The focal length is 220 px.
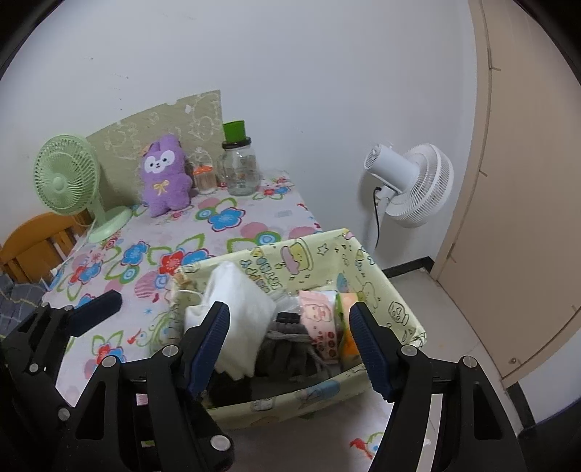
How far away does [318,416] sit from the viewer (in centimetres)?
17.5

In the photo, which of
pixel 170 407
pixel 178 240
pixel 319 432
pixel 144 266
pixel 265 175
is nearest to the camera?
pixel 170 407

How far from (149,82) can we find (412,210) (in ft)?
2.694

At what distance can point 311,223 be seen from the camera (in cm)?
43.1

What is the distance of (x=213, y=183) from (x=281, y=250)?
0.442 meters

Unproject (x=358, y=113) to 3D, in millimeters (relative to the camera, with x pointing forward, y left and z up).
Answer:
(600, -224, 434)

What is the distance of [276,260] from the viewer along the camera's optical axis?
231 millimetres

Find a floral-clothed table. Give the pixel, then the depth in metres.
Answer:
[231, 222], 0.453 metres

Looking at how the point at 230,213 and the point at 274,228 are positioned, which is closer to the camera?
the point at 274,228

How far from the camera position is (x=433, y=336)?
2.947 ft

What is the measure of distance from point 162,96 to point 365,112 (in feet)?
2.028

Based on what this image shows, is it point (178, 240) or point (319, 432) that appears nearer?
point (319, 432)

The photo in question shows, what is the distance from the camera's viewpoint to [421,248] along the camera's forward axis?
3.655ft

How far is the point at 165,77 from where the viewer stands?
40.4 cm

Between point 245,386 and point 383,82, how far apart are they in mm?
839

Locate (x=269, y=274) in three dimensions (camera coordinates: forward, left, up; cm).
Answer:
(23.5, 2.1, -2.7)

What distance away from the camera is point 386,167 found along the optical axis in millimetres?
556

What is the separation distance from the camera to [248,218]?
0.459 m
